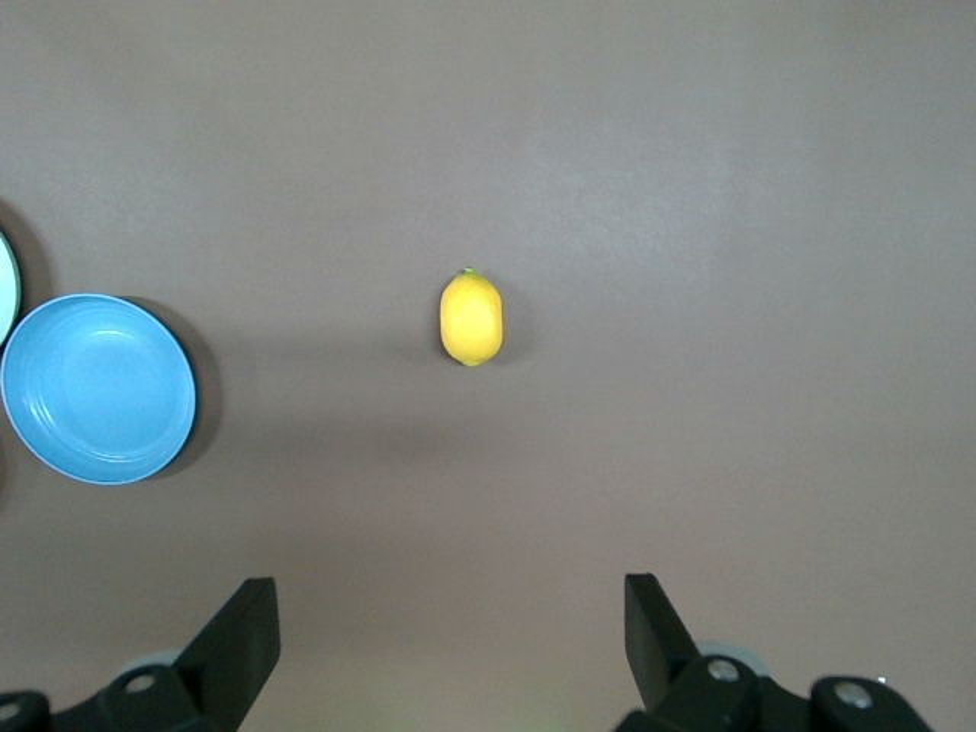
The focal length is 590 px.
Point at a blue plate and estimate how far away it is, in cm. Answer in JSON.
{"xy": [96, 377], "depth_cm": 60.7}
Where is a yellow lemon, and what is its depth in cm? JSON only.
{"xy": [468, 301], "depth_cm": 54.2}
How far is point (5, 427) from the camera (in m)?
0.63
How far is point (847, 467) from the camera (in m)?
0.61
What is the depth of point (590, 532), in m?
0.64
